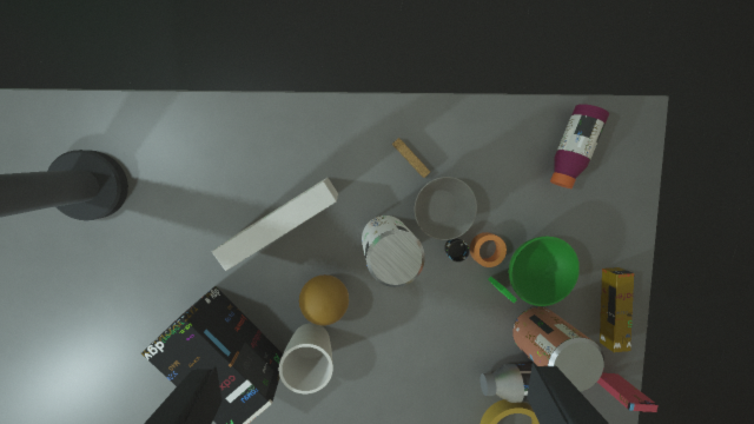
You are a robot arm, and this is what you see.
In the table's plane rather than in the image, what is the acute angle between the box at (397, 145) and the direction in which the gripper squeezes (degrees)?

Around 47 deg

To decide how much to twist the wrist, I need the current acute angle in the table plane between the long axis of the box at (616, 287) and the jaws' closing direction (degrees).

Around 88 deg

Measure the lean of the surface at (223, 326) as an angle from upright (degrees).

Around 0 deg

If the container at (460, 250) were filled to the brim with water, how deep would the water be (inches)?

Around 0.7 inches

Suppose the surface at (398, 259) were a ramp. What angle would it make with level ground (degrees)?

Around 0 deg

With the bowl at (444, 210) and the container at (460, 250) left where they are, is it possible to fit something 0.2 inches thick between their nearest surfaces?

Yep

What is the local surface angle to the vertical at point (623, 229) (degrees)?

Around 90 deg

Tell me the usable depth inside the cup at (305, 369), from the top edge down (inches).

Around 2.7 inches

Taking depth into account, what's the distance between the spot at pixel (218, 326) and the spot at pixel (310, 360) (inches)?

Around 5.7 inches

